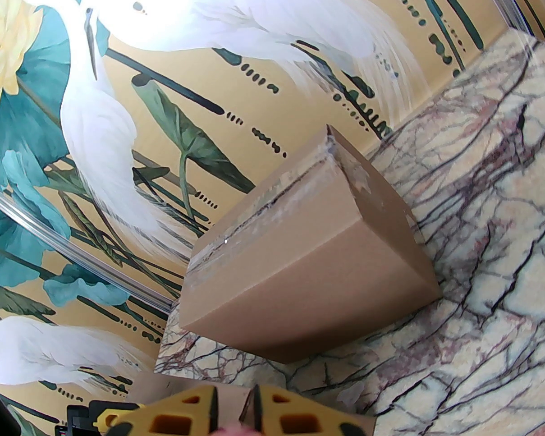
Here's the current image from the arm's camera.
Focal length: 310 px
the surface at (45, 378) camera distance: 0.505m
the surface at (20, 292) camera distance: 0.576m
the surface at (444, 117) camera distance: 0.380m
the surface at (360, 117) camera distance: 0.493m
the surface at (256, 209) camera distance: 0.280m
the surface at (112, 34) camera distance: 0.389m
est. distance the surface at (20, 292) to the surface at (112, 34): 0.690m
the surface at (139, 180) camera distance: 0.598m
